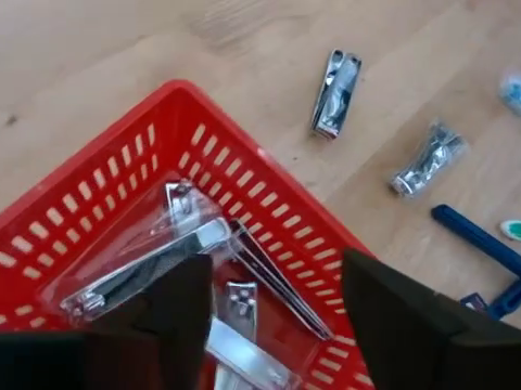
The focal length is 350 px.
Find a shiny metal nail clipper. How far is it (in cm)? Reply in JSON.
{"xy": [344, 64], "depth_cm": 24.2}
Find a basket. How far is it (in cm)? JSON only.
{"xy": [176, 135], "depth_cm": 15.8}
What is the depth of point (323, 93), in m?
0.229
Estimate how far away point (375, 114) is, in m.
0.242
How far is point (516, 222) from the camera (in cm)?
24.7
